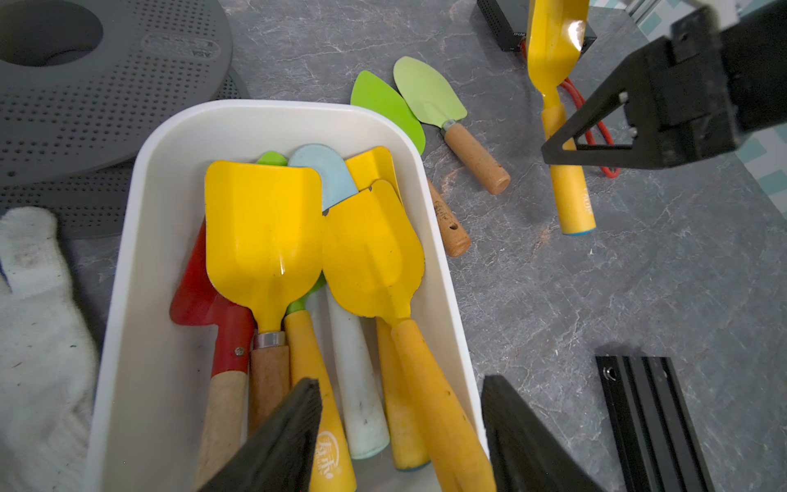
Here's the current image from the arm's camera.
Question: how far to strafe and how far to raise or lower to aim at the storage box at pixel <273, 111>
Roughly is fine. Tell me briefly.
Answer: Translate 3 inches to the left and 3 inches up.

Question: Looking down the gripper's axis, how far ahead of the tips is the storage box at pixel <273, 111>? Roughly is fine. Tell me briefly.
Answer: 5 inches.

